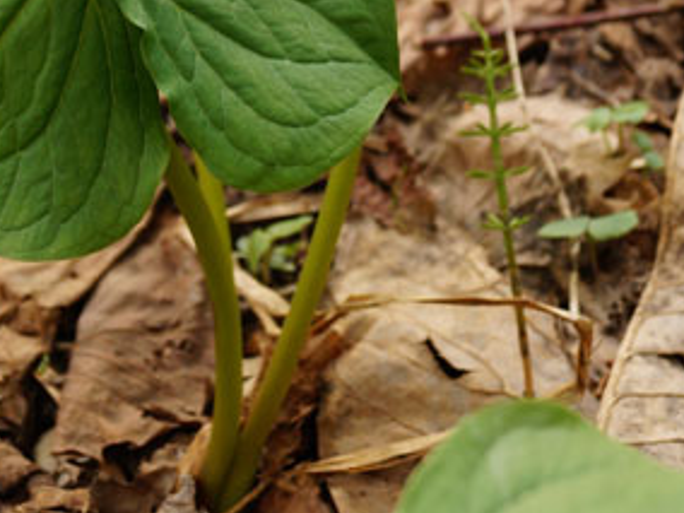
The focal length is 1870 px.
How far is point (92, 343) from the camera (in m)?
0.66
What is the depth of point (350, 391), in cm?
61.7
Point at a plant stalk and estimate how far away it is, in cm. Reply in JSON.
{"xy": [345, 177], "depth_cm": 57.0}
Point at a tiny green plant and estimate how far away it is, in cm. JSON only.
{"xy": [502, 172], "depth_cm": 57.5}
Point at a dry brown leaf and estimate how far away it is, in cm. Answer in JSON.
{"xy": [417, 355], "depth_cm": 62.2}
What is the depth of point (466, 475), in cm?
40.5
